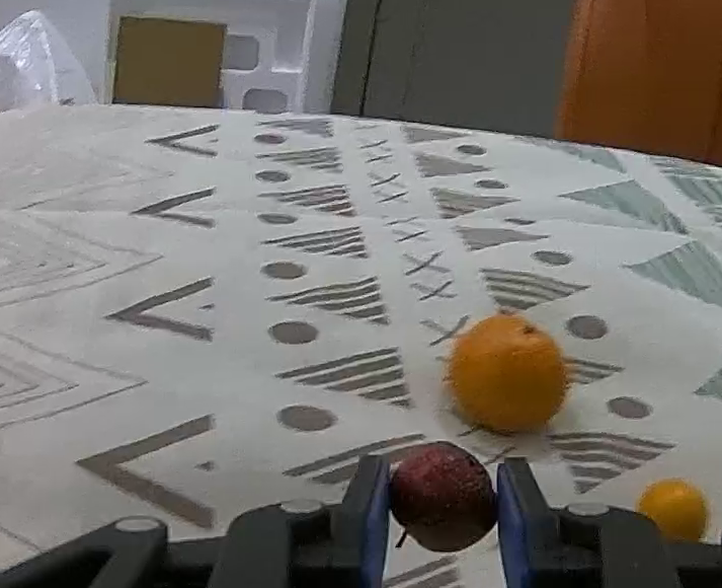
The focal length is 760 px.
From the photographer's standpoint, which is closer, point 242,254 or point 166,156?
point 242,254

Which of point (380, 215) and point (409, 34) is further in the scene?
point (409, 34)

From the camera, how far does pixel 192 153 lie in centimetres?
41.6

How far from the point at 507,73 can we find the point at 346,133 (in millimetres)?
1334

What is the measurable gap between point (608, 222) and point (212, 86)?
135.9cm

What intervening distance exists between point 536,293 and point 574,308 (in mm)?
19

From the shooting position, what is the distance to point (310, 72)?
1659 millimetres

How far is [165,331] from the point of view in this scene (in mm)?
283

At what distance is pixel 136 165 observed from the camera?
398 mm

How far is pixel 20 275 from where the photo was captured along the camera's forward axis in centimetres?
30.3

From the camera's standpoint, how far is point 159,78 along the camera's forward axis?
1.587 metres

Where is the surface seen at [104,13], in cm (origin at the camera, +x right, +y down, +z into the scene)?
(-58.9, -62.2, 154.7)

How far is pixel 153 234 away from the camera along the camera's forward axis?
34.1 cm

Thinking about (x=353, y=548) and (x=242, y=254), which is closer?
(x=353, y=548)

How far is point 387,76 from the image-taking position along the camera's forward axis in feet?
5.505

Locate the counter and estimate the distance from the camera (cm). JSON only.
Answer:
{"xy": [51, 270], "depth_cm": 31.0}

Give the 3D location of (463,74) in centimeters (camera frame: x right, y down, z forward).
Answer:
(22.9, -50.7, 167.9)

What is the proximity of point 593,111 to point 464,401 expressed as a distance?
48.3 cm

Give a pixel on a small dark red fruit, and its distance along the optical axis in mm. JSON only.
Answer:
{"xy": [444, 498], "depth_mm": 131}
